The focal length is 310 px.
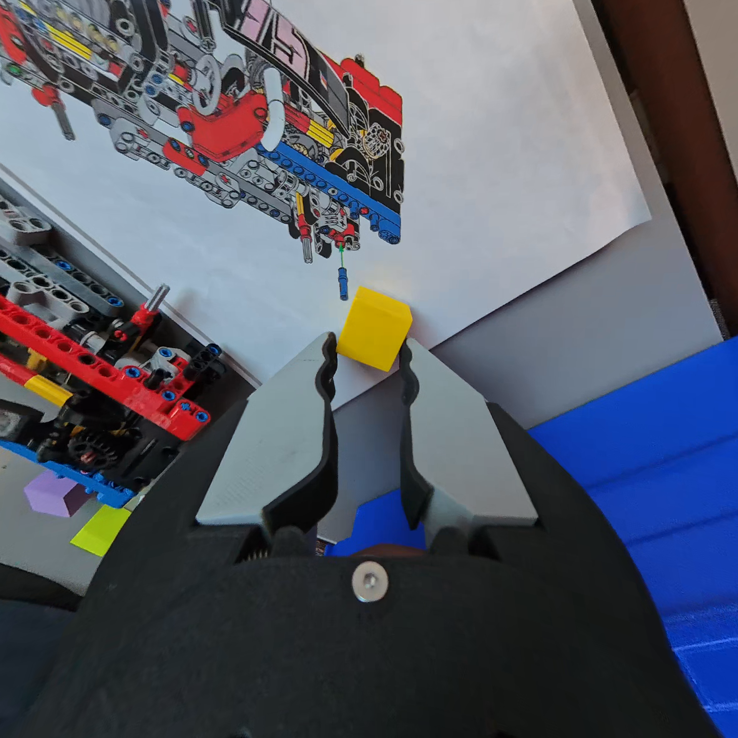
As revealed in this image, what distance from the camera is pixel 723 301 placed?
0.14m

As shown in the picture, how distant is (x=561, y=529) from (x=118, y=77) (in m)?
0.19

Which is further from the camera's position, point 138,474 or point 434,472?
point 138,474

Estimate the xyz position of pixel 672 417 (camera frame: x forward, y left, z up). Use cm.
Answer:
(13.7, -13.4, -2.1)

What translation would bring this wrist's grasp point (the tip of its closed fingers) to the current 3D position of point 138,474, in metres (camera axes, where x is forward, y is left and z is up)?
(0.003, 0.116, -0.067)

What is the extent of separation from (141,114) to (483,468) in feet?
0.55

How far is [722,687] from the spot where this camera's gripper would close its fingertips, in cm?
30.7

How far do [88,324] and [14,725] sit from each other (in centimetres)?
40.7

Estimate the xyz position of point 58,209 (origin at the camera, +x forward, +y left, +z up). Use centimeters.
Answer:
(13.3, 13.4, 6.9)

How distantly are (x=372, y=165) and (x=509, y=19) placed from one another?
5.8 cm

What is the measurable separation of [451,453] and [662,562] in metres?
0.09

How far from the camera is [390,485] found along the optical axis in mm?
220

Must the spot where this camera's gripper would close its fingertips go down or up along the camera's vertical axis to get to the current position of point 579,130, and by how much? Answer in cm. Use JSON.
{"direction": "up", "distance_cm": 7.0}

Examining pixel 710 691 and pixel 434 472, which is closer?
pixel 434 472

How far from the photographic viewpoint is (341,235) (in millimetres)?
135

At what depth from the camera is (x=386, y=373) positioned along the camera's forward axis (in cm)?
16.9

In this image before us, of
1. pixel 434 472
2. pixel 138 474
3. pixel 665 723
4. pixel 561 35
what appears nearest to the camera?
pixel 665 723

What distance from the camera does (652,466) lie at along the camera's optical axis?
0.13 m

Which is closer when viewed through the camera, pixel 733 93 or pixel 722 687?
pixel 733 93

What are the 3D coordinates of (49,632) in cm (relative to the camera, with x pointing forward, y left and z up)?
(30.9, 31.9, -26.3)

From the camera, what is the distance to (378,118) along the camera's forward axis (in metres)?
0.11

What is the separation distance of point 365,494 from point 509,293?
0.546 feet

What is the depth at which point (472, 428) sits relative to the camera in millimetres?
85

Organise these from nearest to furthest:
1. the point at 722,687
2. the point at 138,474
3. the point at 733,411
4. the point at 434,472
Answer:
the point at 434,472 → the point at 733,411 → the point at 138,474 → the point at 722,687

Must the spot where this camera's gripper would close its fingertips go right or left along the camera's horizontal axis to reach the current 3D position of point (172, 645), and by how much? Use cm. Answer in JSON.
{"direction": "left", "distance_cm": 2.7}

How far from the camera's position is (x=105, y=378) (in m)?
0.13

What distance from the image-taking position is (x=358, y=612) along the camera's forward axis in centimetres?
4.7
